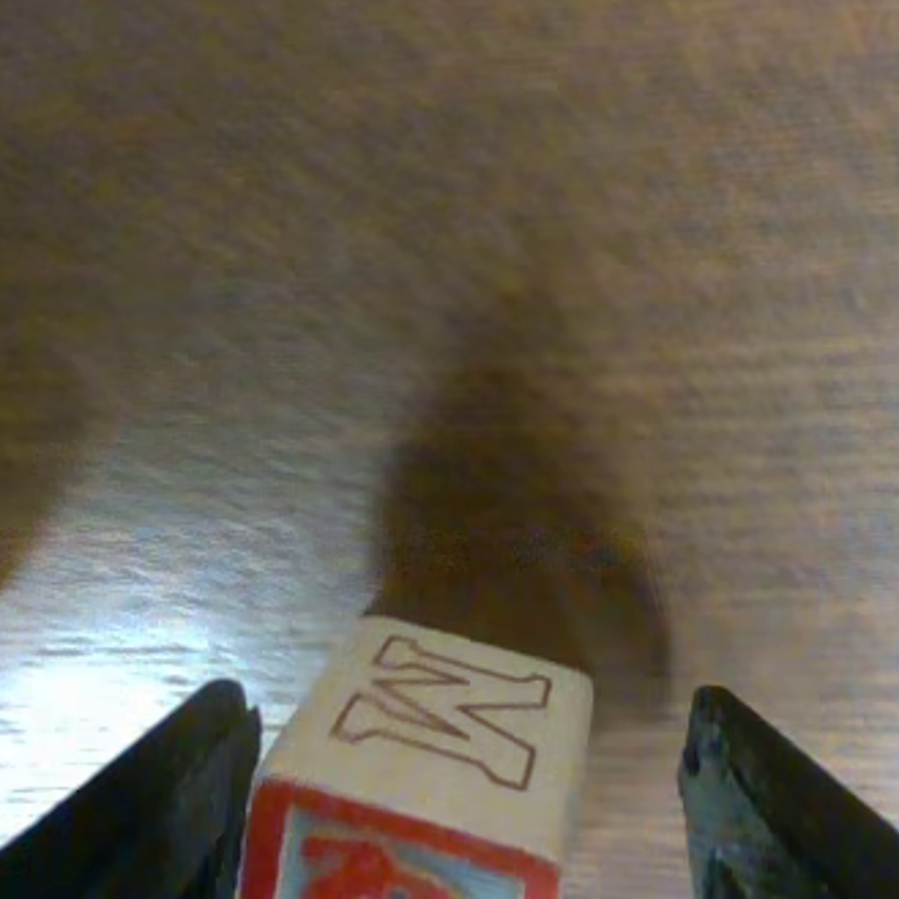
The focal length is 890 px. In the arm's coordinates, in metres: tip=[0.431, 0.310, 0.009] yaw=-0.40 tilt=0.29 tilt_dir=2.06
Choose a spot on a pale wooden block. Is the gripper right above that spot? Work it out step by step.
Pale wooden block: at (424, 766)
Going straight down, the gripper lands at: (460, 729)
Error right in the image ~ 0.000 m
Error up in the image ~ 0.003 m
Image right, in the arm's axes = (cos(yaw), sin(yaw)) = (cos(-0.40), sin(-0.40)) = (0.921, -0.389)
Image up, in the arm's axes = (-sin(yaw), cos(yaw)) = (0.389, 0.921)
Move = error right * image right + error up * image up = 0.000 * (0.921, -0.389) + 0.003 * (0.389, 0.921) = (0.001, 0.003) m
New position = tip + move = (0.431, 0.310) + (0.001, 0.003) = (0.432, 0.313) m
Length of the move = sqrt(0.001**2 + 0.003**2) = 0.003 m
Lined up (within 0.02 m)? 0.003 < 0.02, so yes
